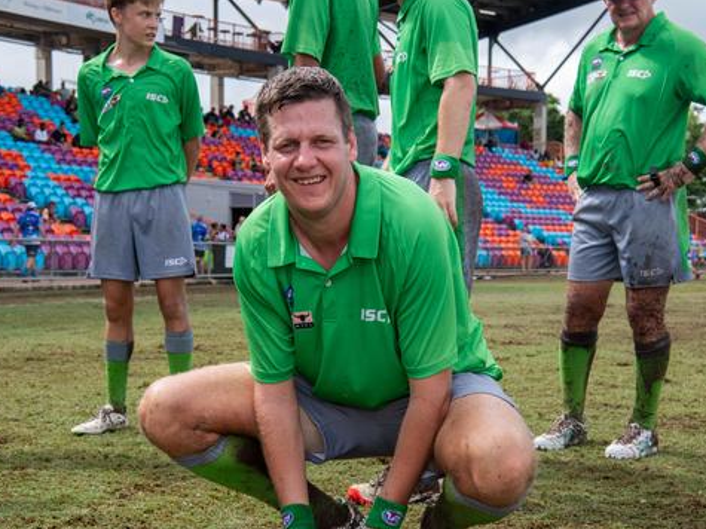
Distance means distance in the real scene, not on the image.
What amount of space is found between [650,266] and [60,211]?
1975cm

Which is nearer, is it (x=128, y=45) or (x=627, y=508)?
(x=627, y=508)

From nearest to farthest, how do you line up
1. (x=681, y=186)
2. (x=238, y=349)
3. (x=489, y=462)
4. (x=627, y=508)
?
(x=489, y=462) → (x=627, y=508) → (x=681, y=186) → (x=238, y=349)

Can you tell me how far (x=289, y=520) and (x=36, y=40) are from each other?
32.9 metres

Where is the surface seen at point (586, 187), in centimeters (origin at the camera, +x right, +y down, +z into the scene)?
(121, -40, 496)

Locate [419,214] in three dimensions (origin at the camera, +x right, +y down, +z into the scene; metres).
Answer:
(0.19, -0.14, 2.76)

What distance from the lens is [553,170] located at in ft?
153

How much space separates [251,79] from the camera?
3870 centimetres

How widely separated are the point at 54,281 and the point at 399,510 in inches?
672

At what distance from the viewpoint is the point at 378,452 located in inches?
123

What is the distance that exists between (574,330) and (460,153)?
145 centimetres

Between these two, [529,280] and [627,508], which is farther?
[529,280]

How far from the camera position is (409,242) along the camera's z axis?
107 inches

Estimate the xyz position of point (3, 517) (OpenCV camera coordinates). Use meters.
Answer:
(-1.28, 0.93, 3.53)

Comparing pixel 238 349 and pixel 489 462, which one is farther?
pixel 238 349

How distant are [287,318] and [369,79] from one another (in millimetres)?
1865

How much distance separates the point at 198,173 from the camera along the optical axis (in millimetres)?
29374

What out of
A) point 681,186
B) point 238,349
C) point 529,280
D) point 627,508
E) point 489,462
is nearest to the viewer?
point 489,462

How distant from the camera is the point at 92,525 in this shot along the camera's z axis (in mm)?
3438

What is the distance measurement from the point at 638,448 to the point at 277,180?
8.75ft

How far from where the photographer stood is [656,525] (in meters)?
3.43

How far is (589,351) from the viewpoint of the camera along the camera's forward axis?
4923mm

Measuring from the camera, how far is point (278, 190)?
280 cm
